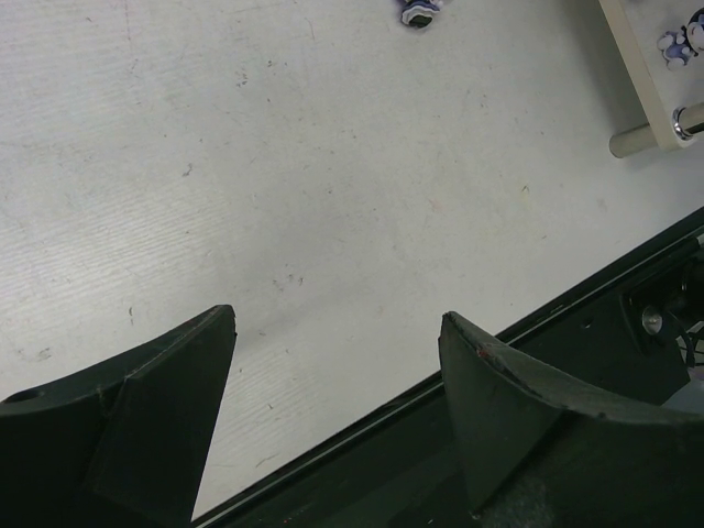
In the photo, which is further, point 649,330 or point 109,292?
point 649,330

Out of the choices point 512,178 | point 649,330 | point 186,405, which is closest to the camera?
point 186,405

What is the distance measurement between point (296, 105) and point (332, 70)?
0.144ft

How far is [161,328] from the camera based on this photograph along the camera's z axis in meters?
0.282

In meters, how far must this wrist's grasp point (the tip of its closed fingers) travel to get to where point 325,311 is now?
0.175

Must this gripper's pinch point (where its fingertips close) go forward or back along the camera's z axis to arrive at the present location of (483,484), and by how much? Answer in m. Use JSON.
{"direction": "back", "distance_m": 0.050}

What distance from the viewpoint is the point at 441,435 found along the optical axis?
0.352m

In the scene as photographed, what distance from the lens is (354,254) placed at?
1.099ft

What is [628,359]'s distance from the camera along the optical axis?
0.435 metres

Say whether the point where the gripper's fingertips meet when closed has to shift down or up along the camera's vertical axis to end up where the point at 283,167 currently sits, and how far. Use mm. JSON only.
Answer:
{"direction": "up", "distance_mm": 92}

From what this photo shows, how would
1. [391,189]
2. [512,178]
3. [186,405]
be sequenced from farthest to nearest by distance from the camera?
[512,178]
[391,189]
[186,405]

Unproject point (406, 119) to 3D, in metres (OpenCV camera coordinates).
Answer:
(0.047, -0.125, 0.361)

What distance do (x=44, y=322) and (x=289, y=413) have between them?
0.545 ft

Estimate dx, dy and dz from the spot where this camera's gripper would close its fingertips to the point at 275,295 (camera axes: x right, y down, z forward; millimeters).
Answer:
(-48, 2, 162)

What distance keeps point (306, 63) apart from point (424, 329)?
22.9 centimetres

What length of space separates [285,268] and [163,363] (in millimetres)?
221

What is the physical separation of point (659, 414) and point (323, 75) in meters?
0.330

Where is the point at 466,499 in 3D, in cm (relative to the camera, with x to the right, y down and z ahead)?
(9.7, 19.1, 35.5)

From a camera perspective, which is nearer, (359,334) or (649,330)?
(359,334)

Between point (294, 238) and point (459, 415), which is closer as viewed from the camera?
point (459, 415)

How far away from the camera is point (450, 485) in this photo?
13.81 inches

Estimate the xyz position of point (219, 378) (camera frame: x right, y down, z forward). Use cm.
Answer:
(-4.1, 3.4, 13.5)

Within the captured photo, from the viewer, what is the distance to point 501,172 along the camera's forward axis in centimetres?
39.2

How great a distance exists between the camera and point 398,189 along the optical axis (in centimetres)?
35.3

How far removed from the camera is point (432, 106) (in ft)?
1.219

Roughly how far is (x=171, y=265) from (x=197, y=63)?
0.144 meters

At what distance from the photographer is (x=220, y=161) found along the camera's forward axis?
0.304 meters
